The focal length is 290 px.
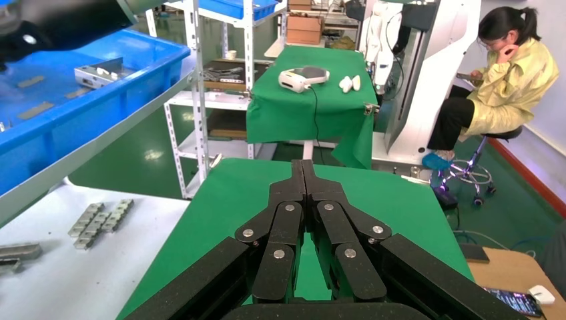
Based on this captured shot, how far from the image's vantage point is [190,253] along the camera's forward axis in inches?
19.35
